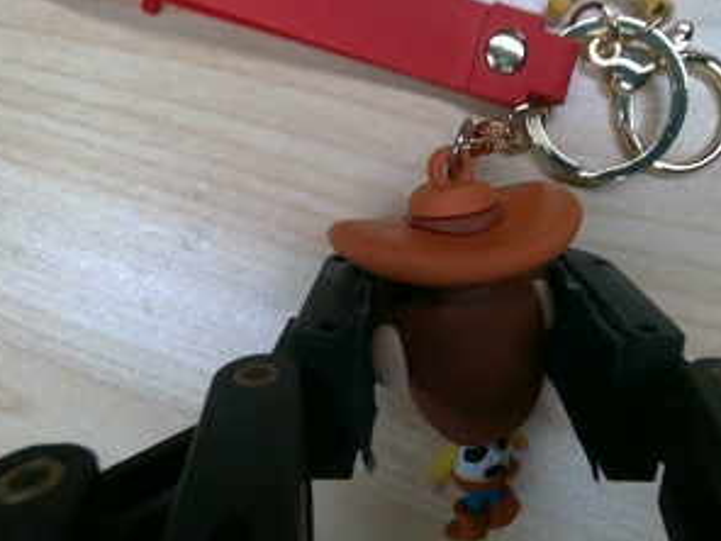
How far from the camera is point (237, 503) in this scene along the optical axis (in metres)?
0.05

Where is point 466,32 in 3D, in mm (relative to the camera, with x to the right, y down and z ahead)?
(20, -44, 95)

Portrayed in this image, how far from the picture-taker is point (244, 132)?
10.9cm

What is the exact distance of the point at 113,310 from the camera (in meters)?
0.12

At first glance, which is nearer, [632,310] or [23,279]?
[632,310]

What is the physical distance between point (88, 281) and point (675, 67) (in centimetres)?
12.5

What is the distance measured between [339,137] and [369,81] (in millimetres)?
12

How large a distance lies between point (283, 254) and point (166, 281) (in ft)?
0.08

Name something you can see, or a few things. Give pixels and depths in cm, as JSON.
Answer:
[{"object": "cowboy figure keychain", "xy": [466, 332], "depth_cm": 7.9}]

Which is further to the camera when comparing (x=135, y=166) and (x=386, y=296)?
(x=135, y=166)

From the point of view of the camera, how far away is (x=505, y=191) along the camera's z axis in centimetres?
9.1

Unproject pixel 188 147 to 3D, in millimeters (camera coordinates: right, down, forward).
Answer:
(-34, -25, 111)

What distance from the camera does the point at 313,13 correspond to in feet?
0.31

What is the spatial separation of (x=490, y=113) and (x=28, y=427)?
0.389 feet

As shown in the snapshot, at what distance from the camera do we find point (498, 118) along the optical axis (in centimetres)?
10.2

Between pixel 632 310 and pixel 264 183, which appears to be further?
pixel 264 183

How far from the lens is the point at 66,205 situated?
115mm

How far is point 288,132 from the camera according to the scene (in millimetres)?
108
